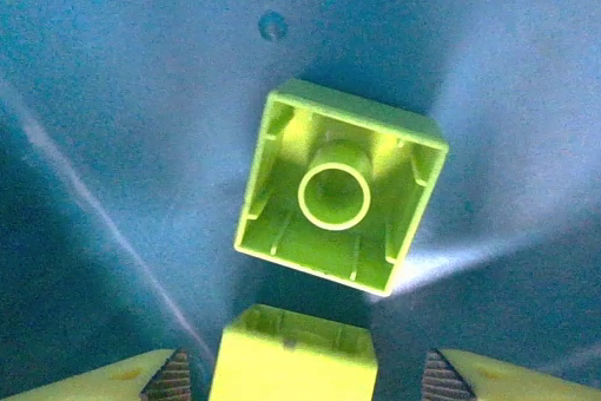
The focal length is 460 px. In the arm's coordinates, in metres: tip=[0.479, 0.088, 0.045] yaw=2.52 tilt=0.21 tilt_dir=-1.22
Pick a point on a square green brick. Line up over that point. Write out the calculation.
Square green brick: pixel (347, 169)
Spot straight below the gripper: (306, 372)
Error right in the picture ~ 0.008 m
Error up in the picture ~ 0.041 m
Picture right, in the arm's axes = (cos(yaw), sin(yaw)) = (cos(2.52), sin(2.52)) = (-0.813, 0.582)
Picture up, in the arm's axes = (-sin(yaw), cos(yaw)) = (-0.582, -0.813)
Move = error right * picture right + error up * picture up = 0.008 * (-0.813, 0.582) + 0.041 * (-0.582, -0.813) = (-0.030, -0.029) m
Goal = tip + move = (0.479, 0.088) + (-0.030, -0.029) = (0.449, 0.059) m
Length of the move = sqrt((-0.030)**2 + (-0.029)**2) = 0.042 m
Already lined up (within 0.02 m)? 0.042 >= 0.02, so no
